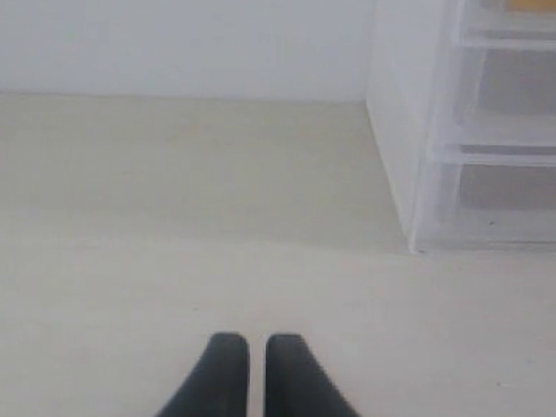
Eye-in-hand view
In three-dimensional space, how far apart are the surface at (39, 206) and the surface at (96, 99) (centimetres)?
20.1 cm
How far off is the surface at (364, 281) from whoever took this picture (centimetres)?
44.9 cm
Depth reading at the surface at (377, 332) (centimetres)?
40.6 cm
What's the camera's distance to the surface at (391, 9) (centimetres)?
55.5 cm
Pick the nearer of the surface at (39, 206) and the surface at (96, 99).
the surface at (39, 206)
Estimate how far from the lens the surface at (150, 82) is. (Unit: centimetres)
67.8 cm
